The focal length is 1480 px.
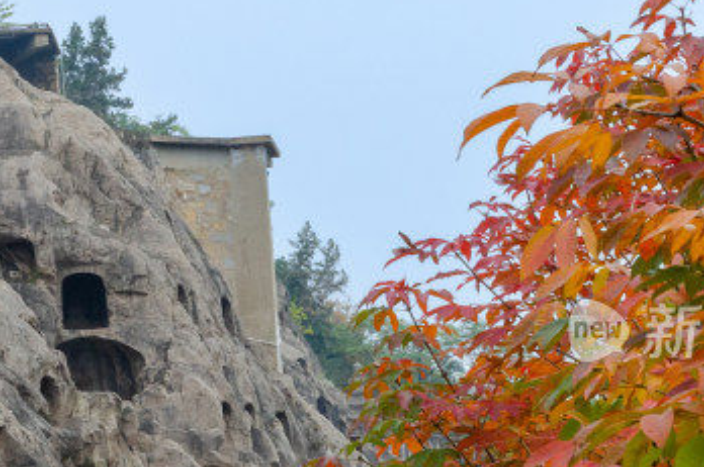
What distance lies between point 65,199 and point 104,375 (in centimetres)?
477

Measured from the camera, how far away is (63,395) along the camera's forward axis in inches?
1306

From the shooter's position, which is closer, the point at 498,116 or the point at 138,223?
the point at 498,116

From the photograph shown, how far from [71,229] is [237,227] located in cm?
1418

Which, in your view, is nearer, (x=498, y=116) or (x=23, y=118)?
(x=498, y=116)

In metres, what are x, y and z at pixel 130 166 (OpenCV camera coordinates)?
(-6.29, -1.90, 41.74)

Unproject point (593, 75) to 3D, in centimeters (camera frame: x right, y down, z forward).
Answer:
(81, -53, 511)

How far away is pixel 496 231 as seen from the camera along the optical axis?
292 inches

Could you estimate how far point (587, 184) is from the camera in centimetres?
374

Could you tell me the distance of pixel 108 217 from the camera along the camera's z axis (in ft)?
130

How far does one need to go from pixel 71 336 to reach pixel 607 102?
3459 centimetres

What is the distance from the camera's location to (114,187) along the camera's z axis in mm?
40071

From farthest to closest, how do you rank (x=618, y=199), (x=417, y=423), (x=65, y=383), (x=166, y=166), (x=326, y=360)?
(x=326, y=360) → (x=166, y=166) → (x=65, y=383) → (x=417, y=423) → (x=618, y=199)

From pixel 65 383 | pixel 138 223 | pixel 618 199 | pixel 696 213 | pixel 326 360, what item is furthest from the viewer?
pixel 326 360

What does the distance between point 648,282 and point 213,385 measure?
114 ft

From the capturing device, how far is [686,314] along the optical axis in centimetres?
334

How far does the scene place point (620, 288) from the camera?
11.7ft

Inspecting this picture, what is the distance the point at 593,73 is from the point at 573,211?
0.48 m

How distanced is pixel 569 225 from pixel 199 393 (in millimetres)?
34811

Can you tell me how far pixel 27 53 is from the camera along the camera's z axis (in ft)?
170

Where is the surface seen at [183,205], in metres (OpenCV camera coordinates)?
(-5.83, -0.98, 50.78)

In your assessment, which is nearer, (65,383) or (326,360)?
(65,383)

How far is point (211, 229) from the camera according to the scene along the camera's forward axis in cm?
5085
